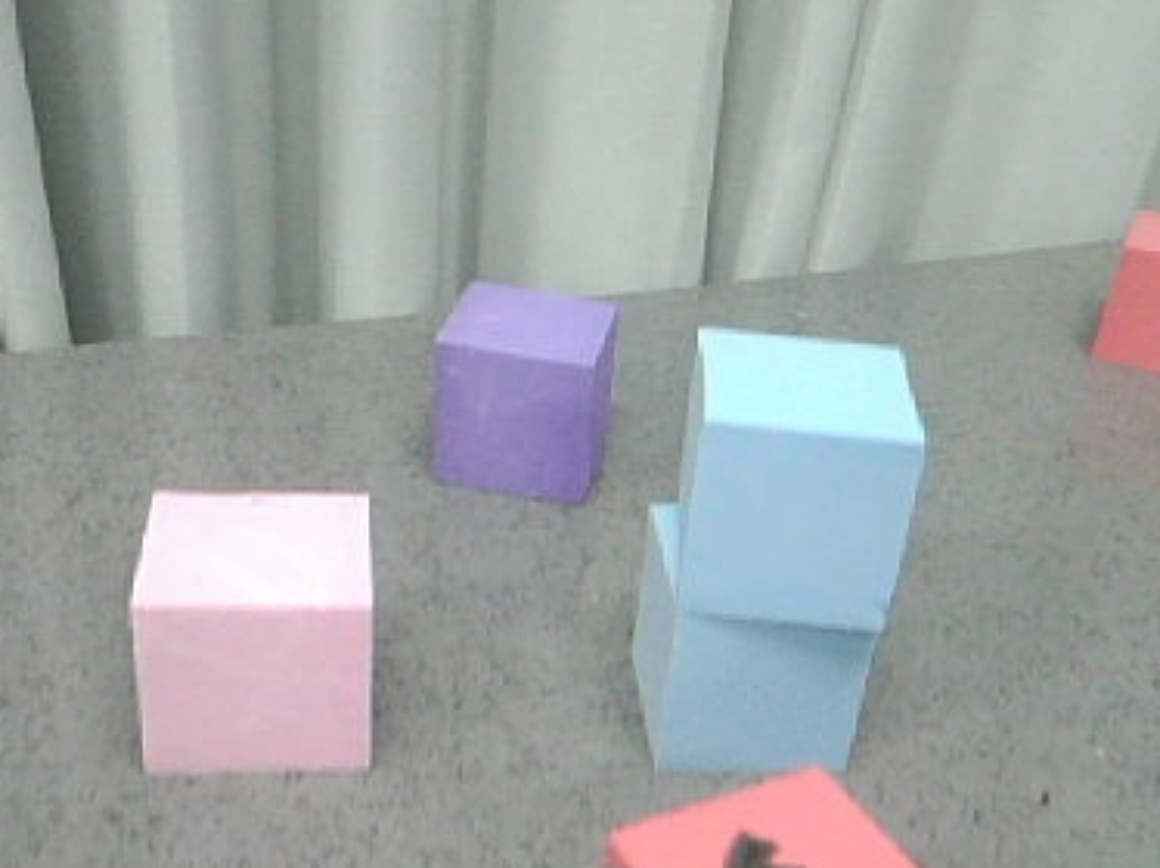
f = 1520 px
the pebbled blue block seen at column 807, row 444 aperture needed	6.1 centimeters
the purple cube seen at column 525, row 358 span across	6.4 centimeters
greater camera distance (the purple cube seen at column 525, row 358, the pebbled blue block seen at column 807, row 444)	the purple cube
